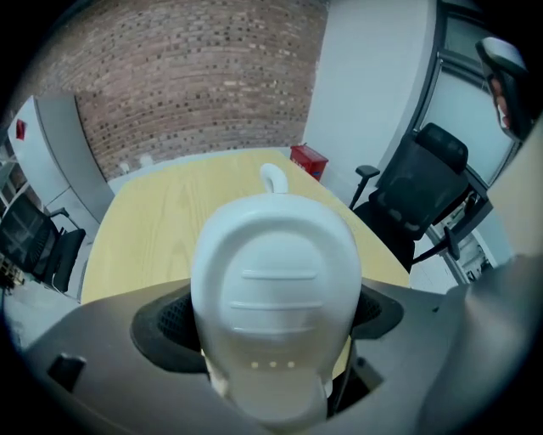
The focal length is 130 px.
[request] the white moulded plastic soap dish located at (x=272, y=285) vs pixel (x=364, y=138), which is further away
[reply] The farther one is pixel (x=364, y=138).
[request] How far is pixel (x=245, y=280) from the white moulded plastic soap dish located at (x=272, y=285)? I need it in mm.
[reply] About 16 millimetres.
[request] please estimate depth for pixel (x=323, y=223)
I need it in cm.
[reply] Looks like 7.0 centimetres.
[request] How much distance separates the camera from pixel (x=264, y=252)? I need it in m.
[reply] 0.071 metres, roughly.
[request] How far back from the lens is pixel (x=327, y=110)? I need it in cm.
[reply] It's roughly 114.6 centimetres from the lens.
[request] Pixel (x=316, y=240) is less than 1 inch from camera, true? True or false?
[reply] False
